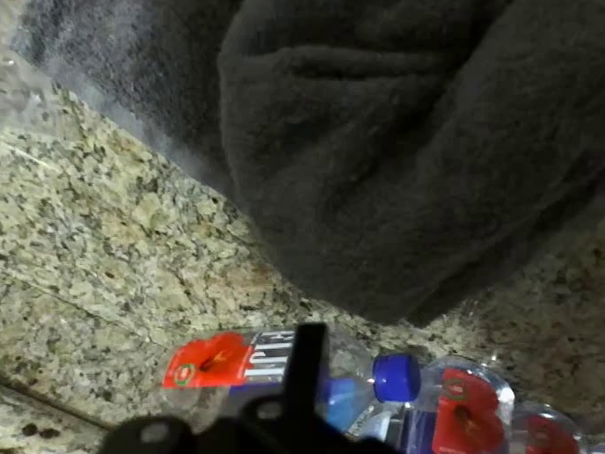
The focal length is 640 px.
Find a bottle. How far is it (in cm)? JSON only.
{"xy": [458, 420], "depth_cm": 39.5}
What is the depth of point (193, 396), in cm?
47.0
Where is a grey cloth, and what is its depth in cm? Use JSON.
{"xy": [411, 107], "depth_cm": 22.1}
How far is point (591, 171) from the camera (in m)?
0.232
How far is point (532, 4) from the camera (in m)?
0.197
